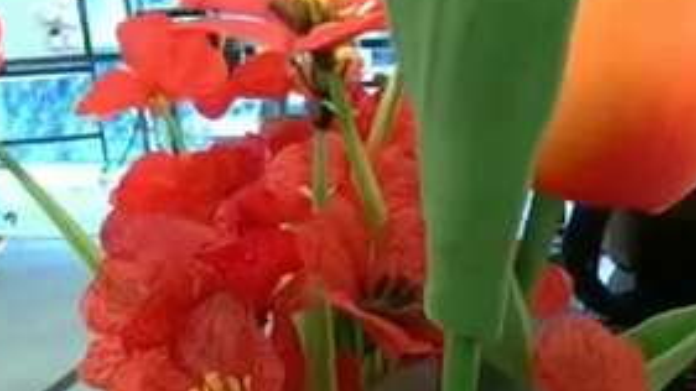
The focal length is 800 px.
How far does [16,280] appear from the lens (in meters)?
3.006

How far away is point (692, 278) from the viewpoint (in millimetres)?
206

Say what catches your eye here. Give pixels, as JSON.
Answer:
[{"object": "orange bloom", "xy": [660, 16]}]

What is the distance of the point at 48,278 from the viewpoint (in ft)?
9.811

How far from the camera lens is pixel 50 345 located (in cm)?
246.2
